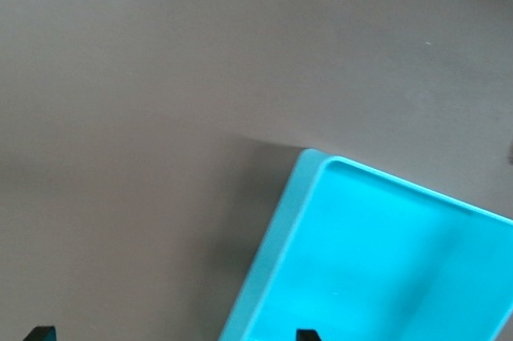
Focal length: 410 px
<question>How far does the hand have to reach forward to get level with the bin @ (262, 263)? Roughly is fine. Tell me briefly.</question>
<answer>Around 11 inches forward.</answer>
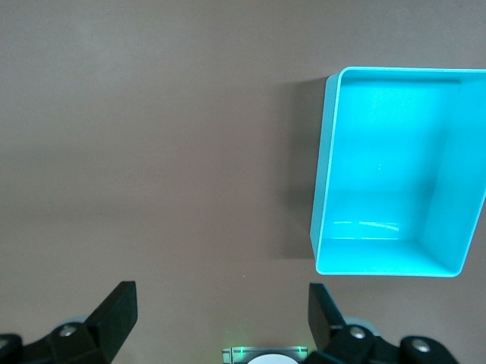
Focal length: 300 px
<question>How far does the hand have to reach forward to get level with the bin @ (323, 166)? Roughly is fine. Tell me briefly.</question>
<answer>Around 12 inches forward.</answer>
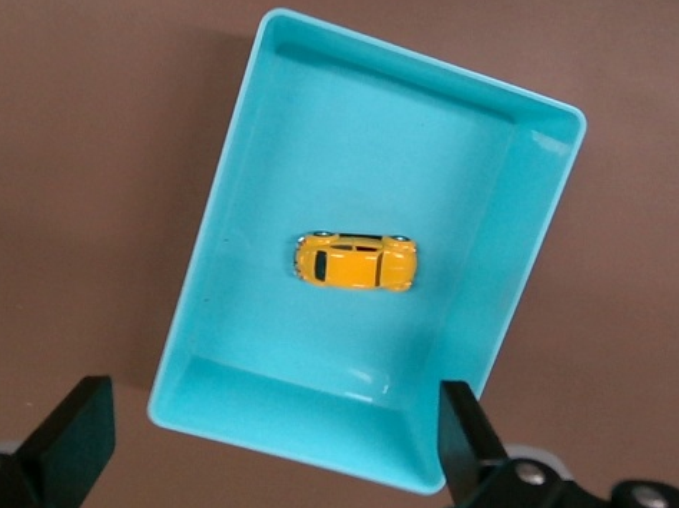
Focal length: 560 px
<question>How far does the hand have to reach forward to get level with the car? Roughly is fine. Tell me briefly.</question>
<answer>Around 12 inches forward.</answer>
